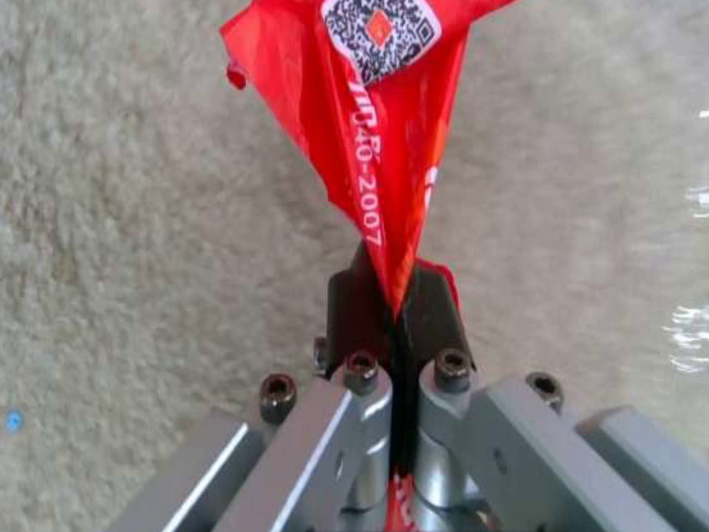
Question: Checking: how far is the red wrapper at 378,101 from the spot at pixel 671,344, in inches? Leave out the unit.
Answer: 5.3

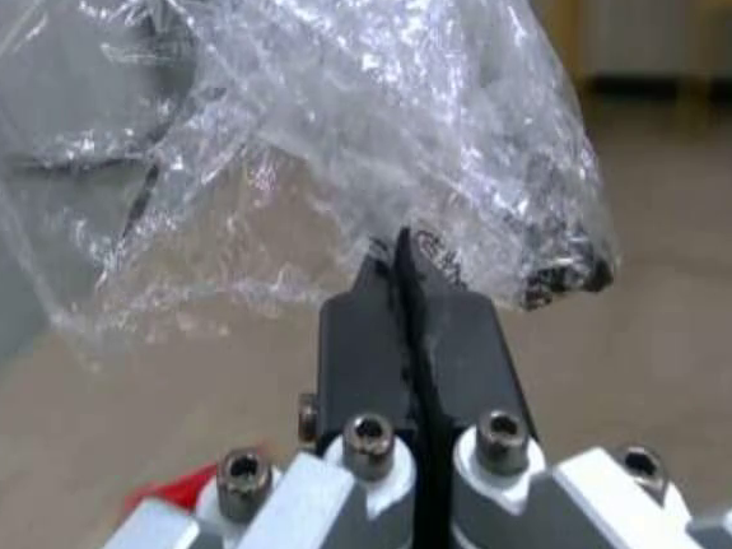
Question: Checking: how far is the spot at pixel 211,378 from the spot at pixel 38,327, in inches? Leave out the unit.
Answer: 21.0

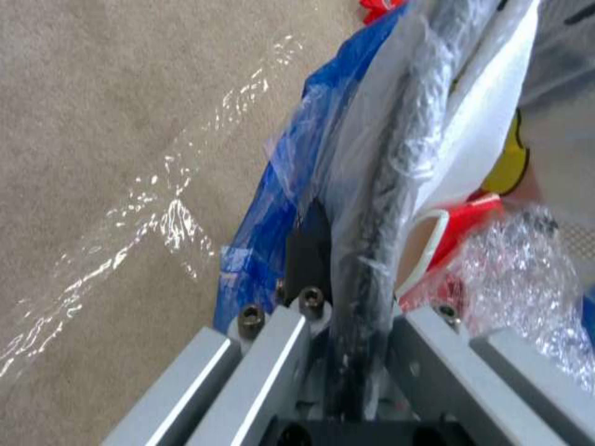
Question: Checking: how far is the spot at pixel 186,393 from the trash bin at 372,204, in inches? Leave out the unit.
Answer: 2.3

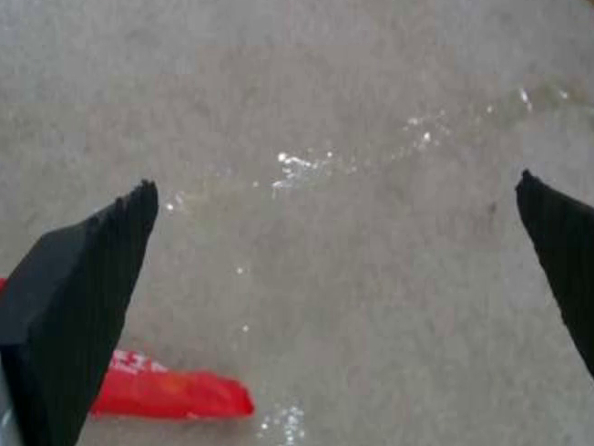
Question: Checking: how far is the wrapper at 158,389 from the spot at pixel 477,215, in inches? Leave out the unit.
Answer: 15.4

